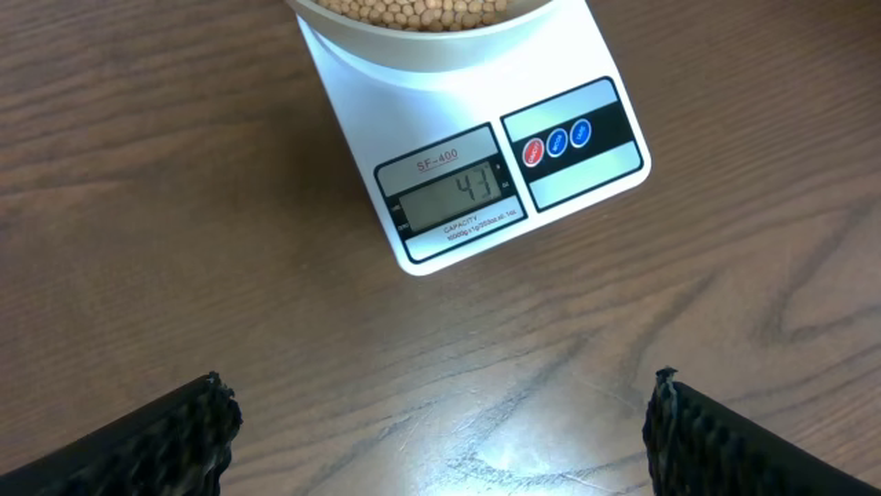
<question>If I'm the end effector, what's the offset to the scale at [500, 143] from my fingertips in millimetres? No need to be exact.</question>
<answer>right 31 millimetres; up 17 millimetres; forward 167 millimetres</answer>
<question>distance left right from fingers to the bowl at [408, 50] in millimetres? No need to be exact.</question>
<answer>left 13 millimetres</answer>
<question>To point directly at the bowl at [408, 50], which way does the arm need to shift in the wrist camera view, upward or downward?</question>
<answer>up</answer>
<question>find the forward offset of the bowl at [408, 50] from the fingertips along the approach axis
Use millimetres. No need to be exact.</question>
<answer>110 millimetres</answer>
